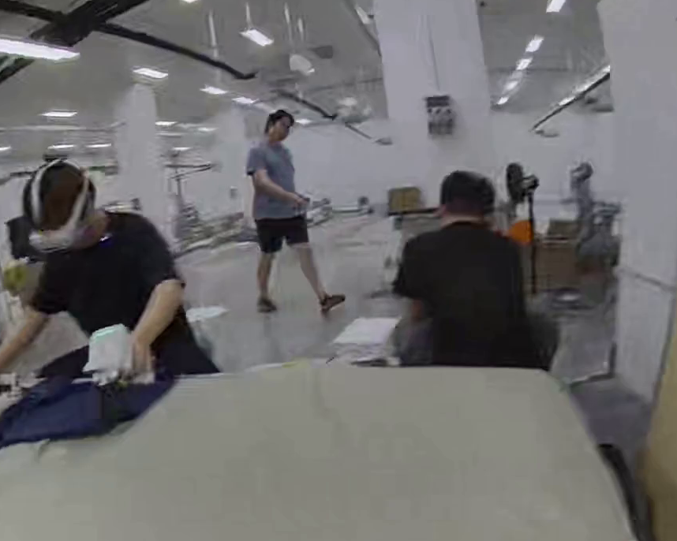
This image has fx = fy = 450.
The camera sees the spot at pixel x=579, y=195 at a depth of 368.3 centimetres.
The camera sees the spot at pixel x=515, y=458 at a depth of 73.1 centimetres.
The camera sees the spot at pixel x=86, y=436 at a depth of 94.3 centimetres.
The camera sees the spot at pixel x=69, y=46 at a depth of 456.5 centimetres.
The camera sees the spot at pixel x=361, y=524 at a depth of 60.0 centimetres.
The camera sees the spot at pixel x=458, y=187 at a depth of 158.2 centimetres.
